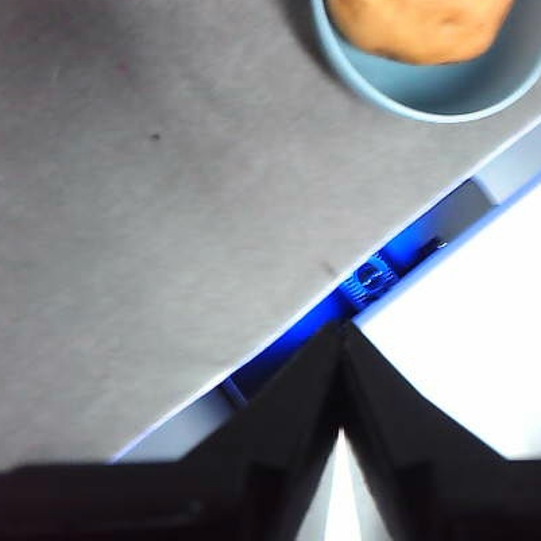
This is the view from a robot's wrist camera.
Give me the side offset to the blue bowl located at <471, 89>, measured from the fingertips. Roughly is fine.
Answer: 66 mm to the right
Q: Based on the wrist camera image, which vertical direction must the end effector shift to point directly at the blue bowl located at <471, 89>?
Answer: Up
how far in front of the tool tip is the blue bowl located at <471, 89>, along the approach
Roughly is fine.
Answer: 208 mm
